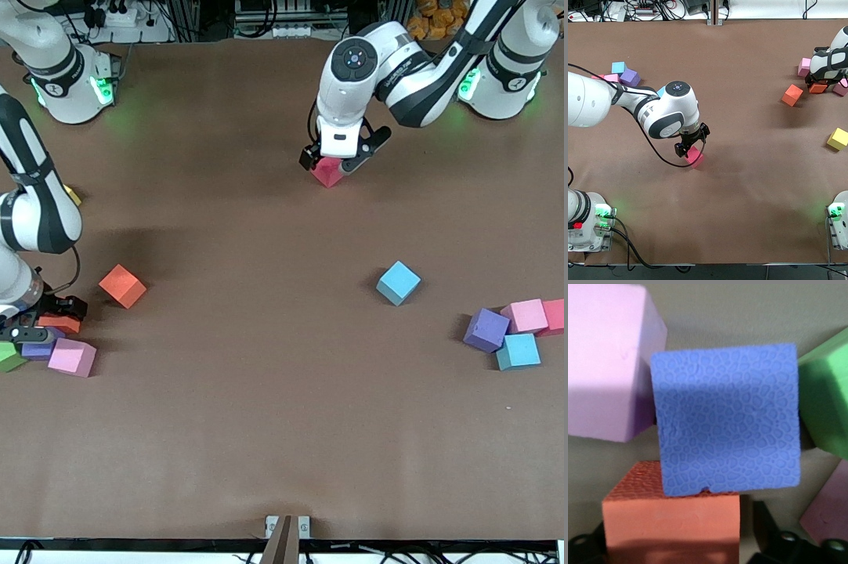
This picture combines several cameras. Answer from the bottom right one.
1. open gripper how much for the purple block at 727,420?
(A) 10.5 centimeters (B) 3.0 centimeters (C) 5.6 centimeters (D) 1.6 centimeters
C
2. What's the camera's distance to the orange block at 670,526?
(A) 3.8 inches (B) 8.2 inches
A
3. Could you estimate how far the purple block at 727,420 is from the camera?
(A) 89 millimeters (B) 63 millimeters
A
